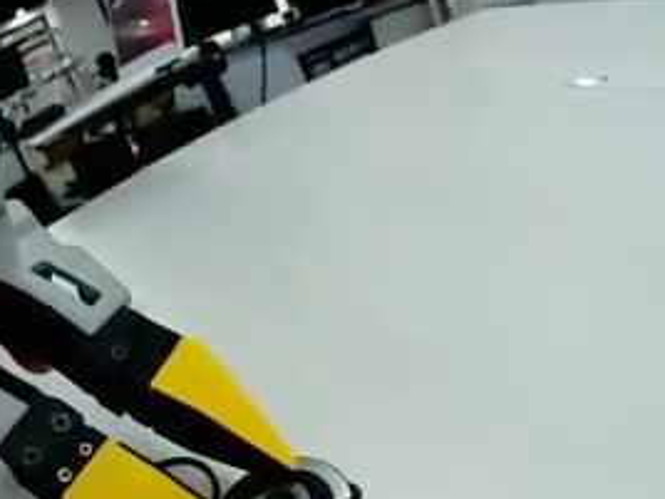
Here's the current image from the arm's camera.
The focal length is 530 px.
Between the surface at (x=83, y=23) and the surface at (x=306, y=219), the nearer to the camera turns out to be the surface at (x=306, y=219).
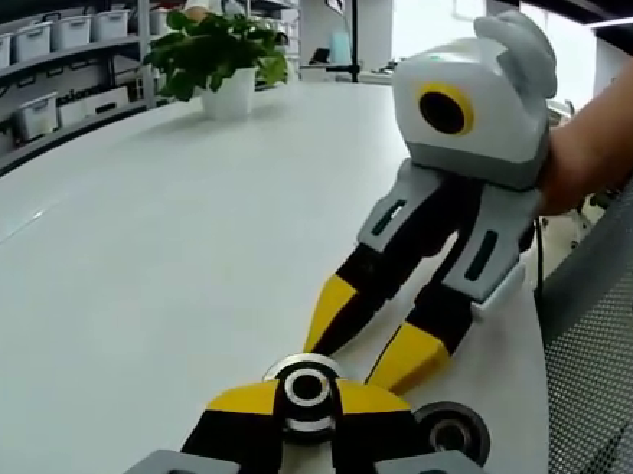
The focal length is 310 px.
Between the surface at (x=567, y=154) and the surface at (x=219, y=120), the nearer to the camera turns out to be the surface at (x=567, y=154).
